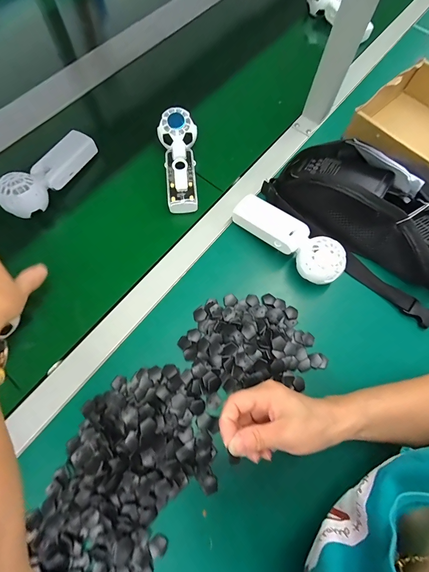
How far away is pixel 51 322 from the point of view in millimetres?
396

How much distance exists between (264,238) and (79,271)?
0.962 ft

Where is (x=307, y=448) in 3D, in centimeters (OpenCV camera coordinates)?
(8.3, 14.5, 24.6)

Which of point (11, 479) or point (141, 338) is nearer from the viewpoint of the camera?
point (11, 479)

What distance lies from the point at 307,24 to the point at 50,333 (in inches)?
34.24

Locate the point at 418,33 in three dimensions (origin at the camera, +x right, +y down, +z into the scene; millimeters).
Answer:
(475, -590, 641)

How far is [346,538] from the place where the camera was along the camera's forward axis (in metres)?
0.228

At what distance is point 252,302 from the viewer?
0.381 m

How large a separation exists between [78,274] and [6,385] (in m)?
0.176

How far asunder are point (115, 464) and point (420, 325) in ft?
1.394

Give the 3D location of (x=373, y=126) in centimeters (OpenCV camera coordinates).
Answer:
(25.3, -25.5, 43.7)

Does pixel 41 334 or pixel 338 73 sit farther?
pixel 338 73

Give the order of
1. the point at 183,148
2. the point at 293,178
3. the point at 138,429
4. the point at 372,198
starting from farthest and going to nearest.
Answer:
the point at 183,148
the point at 293,178
the point at 372,198
the point at 138,429

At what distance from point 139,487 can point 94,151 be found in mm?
495

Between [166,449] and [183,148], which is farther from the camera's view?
[183,148]

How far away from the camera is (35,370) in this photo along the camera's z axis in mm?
363

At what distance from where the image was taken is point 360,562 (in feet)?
0.639

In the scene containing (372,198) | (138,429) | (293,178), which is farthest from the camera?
(293,178)

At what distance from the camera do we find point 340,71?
422 millimetres

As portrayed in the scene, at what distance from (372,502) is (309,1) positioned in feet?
3.043

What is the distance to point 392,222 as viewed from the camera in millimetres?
370

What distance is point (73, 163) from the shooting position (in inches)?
17.74

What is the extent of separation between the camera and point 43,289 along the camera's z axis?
404 mm
